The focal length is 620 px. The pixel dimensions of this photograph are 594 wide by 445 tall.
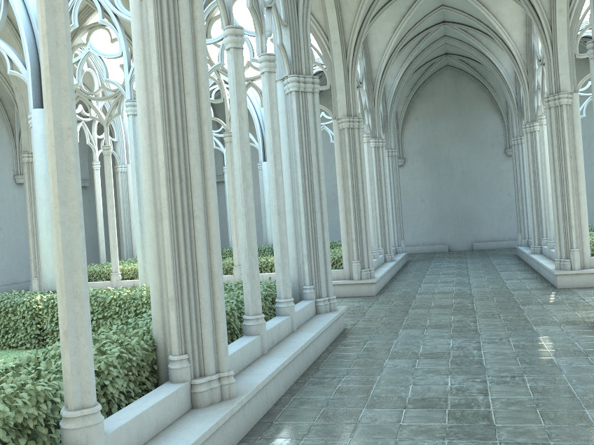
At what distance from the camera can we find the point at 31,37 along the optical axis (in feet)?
36.2

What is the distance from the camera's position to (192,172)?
5245 millimetres

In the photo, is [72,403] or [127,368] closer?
[72,403]

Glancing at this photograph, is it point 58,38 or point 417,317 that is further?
point 417,317

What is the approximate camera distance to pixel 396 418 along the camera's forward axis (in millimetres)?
5597

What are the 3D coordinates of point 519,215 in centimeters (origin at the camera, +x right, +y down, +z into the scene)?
(755, -23, 2103)

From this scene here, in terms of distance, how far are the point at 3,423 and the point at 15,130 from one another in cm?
2022

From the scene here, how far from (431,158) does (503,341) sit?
18607mm

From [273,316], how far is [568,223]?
290 inches

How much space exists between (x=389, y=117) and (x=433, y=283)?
27.1ft

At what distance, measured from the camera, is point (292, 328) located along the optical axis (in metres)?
8.22

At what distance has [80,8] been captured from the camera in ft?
51.9

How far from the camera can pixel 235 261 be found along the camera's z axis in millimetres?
15039

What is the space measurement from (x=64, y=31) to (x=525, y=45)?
1596 cm

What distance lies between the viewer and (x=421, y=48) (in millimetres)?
21218

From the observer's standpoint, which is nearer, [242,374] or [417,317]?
[242,374]

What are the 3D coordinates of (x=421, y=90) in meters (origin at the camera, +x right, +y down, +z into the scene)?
(5.27, -5.60, 26.24)

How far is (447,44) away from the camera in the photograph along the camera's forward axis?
2183cm

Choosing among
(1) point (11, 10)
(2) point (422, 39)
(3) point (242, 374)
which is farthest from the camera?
(2) point (422, 39)

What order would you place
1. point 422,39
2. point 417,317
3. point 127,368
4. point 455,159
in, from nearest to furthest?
point 127,368 < point 417,317 < point 422,39 < point 455,159

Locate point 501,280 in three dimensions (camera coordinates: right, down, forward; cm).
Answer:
(490, 140, 1490)

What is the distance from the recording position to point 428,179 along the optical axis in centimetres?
2626

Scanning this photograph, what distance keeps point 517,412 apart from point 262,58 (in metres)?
5.27
